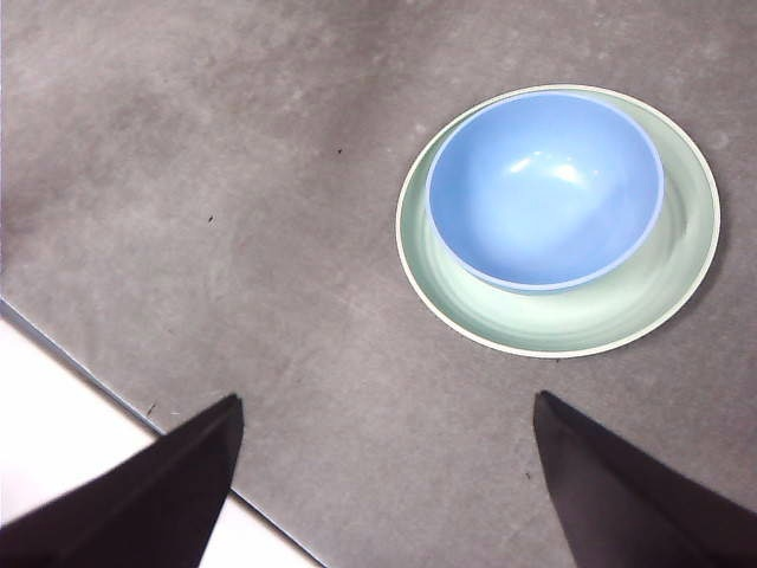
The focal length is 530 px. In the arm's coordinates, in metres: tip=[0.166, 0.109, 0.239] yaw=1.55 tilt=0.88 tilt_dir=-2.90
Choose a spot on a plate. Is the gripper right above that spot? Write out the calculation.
Plate: pixel (591, 320)
Spot straight below the gripper: (496, 499)
Error right in the image ~ 0.068 m
Error up in the image ~ 0.102 m
Image right, in the arm's axes = (cos(yaw), sin(yaw)) = (cos(1.55), sin(1.55)) = (0.021, 1.000)
Image up, in the arm's axes = (-sin(yaw), cos(yaw)) = (-1.000, 0.021)
Move = error right * image right + error up * image up = 0.068 * (0.021, 1.000) + 0.102 * (-1.000, 0.021) = (-0.101, 0.070) m
New position = tip + move = (0.166, 0.109) + (-0.101, 0.070) = (0.065, 0.179) m
Length of the move = sqrt((-0.101)**2 + 0.070**2) = 0.123 m
Lined up (within 0.02 m)? 0.123 >= 0.02, so no
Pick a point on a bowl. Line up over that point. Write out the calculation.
Bowl: pixel (544, 189)
Spot straight below the gripper: (496, 499)
Error right in the image ~ 0.052 m
Error up in the image ~ 0.203 m
Image right, in the arm's axes = (cos(yaw), sin(yaw)) = (cos(1.55), sin(1.55)) = (0.021, 1.000)
Image up, in the arm's axes = (-sin(yaw), cos(yaw)) = (-1.000, 0.021)
Move = error right * image right + error up * image up = 0.052 * (0.021, 1.000) + 0.203 * (-1.000, 0.021) = (-0.202, 0.056) m
New position = tip + move = (0.166, 0.109) + (-0.202, 0.056) = (-0.036, 0.165) m
Length of the move = sqrt((-0.202)**2 + 0.056**2) = 0.210 m
Lined up to begin with (within 0.02 m)? 0.210 >= 0.02, so no
